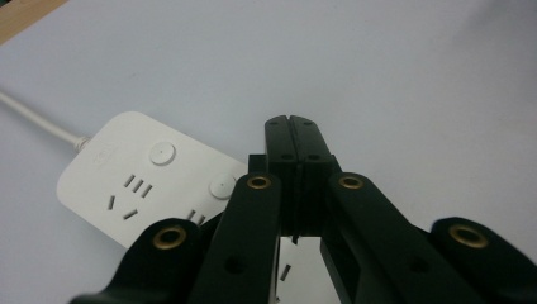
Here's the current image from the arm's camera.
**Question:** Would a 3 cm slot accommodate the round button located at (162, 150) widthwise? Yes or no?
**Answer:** Yes

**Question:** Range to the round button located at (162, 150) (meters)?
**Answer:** The round button located at (162, 150) is at a depth of 0.159 m.

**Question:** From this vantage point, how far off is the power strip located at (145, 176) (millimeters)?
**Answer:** In this image, the depth of the power strip located at (145, 176) is roughly 154 mm.

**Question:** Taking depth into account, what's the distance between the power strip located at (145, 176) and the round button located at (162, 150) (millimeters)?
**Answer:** Between the power strip located at (145, 176) and the round button located at (162, 150), the distance is 18 mm.

